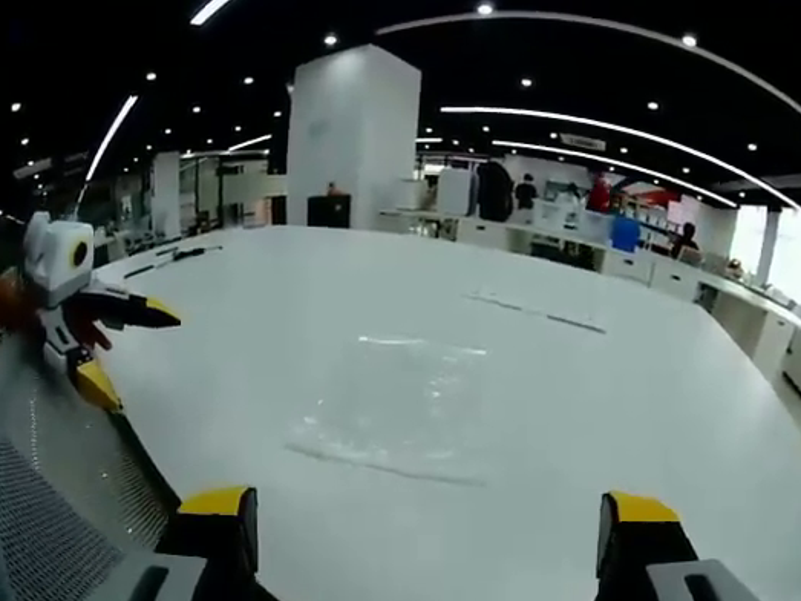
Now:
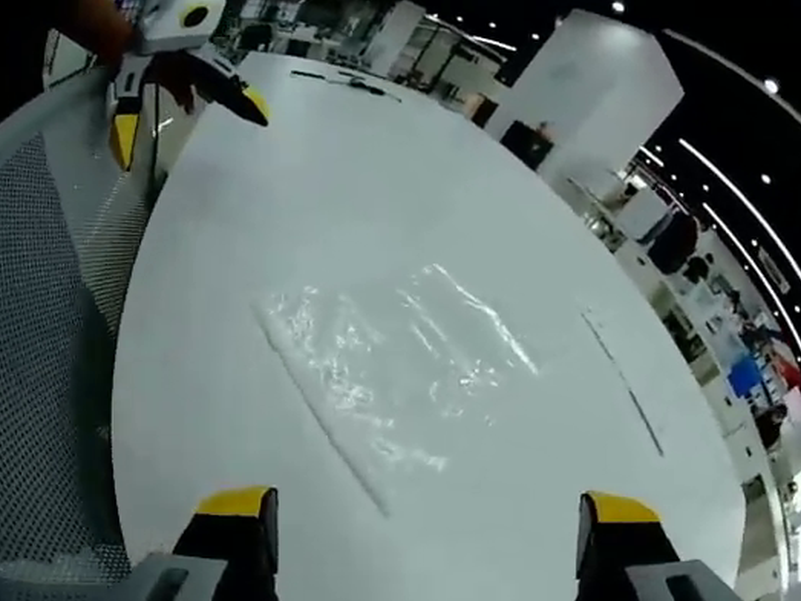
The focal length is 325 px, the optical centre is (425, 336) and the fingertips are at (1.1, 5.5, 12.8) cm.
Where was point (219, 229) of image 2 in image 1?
[209, 416]
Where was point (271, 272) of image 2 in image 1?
[274, 414]
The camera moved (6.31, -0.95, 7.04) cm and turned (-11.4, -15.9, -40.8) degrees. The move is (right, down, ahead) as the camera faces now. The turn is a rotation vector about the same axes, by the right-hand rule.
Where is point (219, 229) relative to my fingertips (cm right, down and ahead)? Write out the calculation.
Same point in image 1: (209, 416)
Lens distortion: noticeable, but triangulation still works here
With the camera's turn undone = (209, 416) rotated by (11.4, 15.9, 40.8) degrees = (335, 237)
Disparity in x = 335 − 219 = 116 px
Pixels from centre = 335 − 425 = -90 px
Depth = (focal length × move right − pixels from centre × move ahead) / disparity = (325 × 6.31 − (-90) × 7.04) / 116 = (2050.75 − (-633.6)) / 116 = 2684.35 / 116 = 23.1 cm
Right of the camera ≈ -17.9 cm
Down from the camera ≈ -9.4 cm
From the fingertips = (right, down, depth) − fingertips = (-17.9, -9.4, 23.1) − (1.1, 5.5, 12.8) = (-19.0, -14.9, 10.3) cm
Between the fingers? no
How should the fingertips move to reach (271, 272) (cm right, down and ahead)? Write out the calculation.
Same point in image 1: (274, 414)
Lens distortion: noticeable, but triangulation still works here
With the camera's turn undone = (274, 414) rotated by (11.4, 15.9, 40.8) degrees = (376, 272)
Disparity in x = 376 − 271 = 105 px
Pixels from centre = 376 − 425 = -49 px
Depth = (focal length × move right − pixels from centre × move ahead) / disparity = (325 × 6.31 − (-49) × 7.04) / 105 = (2050.75 − (-344.96)) / 105 = 2395.71 / 105 = 22.8 cm
Right of the camera ≈ -11.8 cm
Down from the camera ≈ -5.0 cm
From the fingertips = (right, down, depth) − fingertips = (-11.8, -5.0, 22.8) − (1.1, 5.5, 12.8) = (-12.9, -10.5, 10.0) cm
Between the fingers? no
